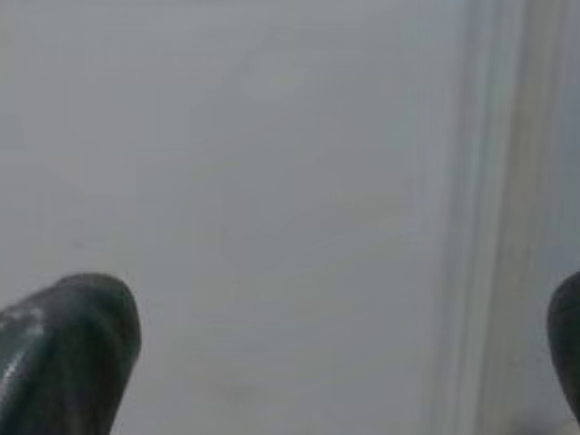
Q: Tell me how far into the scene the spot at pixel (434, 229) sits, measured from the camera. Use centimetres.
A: Estimated at 19 cm.
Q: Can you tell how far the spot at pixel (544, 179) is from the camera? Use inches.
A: 7 in or so.
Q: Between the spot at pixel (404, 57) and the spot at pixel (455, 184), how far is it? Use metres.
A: My estimate is 0.04 m.
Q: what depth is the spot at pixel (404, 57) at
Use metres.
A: Approximately 0.17 m.
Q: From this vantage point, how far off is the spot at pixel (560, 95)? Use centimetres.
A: Estimated at 16 cm.
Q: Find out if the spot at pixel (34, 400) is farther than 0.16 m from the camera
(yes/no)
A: no
